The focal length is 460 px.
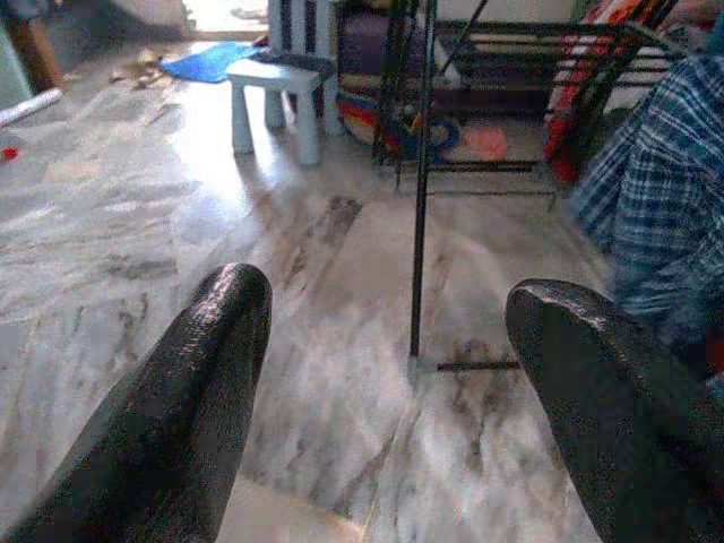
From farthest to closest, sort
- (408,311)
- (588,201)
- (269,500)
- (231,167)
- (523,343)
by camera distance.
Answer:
(231,167) → (408,311) → (269,500) → (588,201) → (523,343)

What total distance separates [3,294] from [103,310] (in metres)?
0.25

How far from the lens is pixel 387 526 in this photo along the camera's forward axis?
721 millimetres

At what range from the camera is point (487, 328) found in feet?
3.33

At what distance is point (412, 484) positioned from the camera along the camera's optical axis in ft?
2.52

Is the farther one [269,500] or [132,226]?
[132,226]

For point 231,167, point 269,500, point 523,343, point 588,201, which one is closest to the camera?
point 523,343

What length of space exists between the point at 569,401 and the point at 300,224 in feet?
4.00

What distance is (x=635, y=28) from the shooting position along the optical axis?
985 millimetres

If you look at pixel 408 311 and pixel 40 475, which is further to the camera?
pixel 408 311

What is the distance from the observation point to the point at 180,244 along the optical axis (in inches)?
47.00

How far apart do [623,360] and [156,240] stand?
128.6cm

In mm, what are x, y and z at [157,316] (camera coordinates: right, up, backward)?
(-461, -101, -1016)

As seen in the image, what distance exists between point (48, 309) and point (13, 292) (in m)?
0.12

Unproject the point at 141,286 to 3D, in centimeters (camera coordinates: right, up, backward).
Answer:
(-52.8, -3.8, -108.1)

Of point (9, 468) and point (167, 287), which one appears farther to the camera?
point (167, 287)

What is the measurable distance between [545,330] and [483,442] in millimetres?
815

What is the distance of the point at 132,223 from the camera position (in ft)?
4.12

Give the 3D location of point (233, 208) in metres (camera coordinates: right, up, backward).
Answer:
(-0.378, 0.177, -1.316)

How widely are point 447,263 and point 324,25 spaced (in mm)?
868

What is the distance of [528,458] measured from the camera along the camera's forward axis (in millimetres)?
807

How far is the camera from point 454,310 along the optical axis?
1.05 m

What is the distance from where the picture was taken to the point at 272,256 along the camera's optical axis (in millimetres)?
1170
